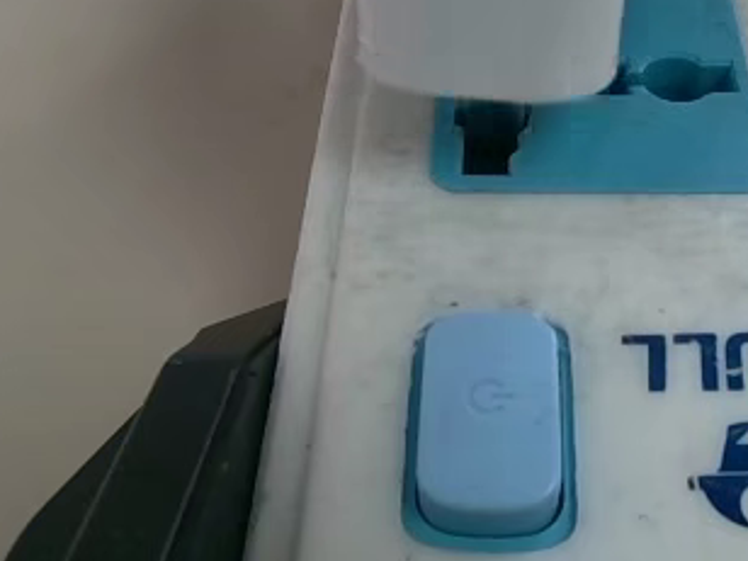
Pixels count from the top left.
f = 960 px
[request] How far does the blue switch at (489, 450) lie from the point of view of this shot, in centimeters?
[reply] approx. 7.3 centimeters
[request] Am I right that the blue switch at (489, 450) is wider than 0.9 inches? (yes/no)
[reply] no
